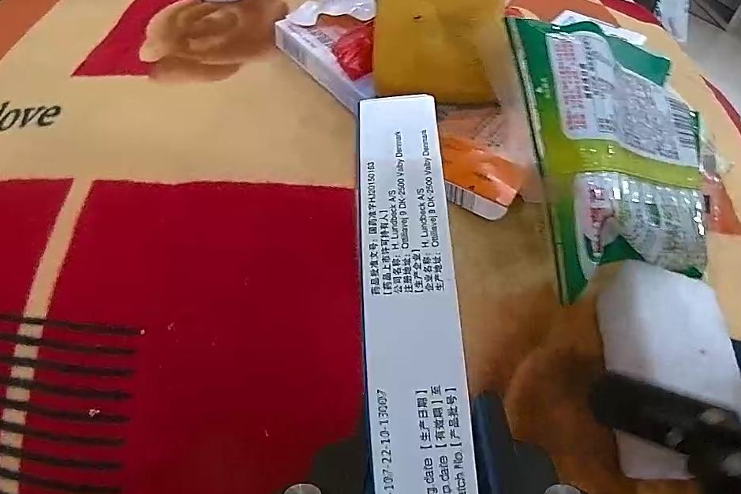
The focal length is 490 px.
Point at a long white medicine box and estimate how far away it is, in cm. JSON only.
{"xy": [409, 286], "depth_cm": 10.1}
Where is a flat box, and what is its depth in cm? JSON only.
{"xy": [319, 51], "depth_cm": 23.9}
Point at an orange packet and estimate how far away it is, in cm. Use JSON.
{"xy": [475, 170], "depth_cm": 20.9}
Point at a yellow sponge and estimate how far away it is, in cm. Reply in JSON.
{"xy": [438, 2], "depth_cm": 19.7}
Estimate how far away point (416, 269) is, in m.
0.102
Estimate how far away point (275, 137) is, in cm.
22.1
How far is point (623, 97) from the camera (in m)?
0.179
